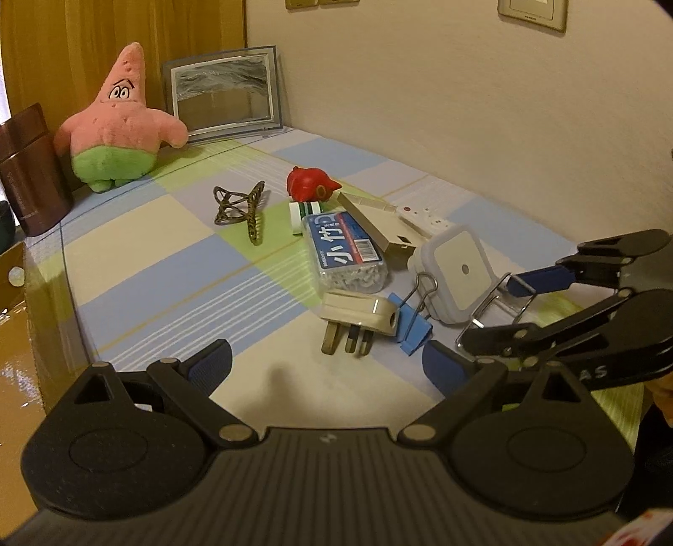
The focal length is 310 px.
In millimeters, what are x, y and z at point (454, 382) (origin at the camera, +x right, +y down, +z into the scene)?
(45, 42, 101)

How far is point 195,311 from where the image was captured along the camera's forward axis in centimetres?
23.9

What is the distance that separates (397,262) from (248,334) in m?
0.146

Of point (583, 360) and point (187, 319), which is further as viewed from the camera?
point (187, 319)

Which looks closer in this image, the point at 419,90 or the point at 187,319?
the point at 187,319

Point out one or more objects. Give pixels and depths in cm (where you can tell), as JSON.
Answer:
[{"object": "pink star plush", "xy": [118, 126], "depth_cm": 35.2}, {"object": "cream box", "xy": [379, 224]}, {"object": "red toy", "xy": [311, 182], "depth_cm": 32.3}, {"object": "brown container", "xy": [32, 168]}, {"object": "blue label", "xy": [344, 252], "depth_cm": 24.6}, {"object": "cream plug", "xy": [359, 321], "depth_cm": 18.6}]

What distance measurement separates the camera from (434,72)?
1.123ft

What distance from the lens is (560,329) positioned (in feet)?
0.387

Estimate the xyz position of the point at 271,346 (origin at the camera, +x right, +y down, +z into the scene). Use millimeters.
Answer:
(-40, 57, 216)

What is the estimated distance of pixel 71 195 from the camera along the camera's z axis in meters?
0.388

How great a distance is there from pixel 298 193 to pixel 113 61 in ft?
1.495

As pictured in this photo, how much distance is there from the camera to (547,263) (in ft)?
0.924

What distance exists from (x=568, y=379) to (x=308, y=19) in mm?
591

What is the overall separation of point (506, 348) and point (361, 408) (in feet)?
0.306

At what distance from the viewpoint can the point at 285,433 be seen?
0.060m

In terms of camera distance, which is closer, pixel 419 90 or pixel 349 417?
pixel 349 417

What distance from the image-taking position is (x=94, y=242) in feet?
1.020

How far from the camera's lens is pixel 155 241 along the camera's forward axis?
31.0cm
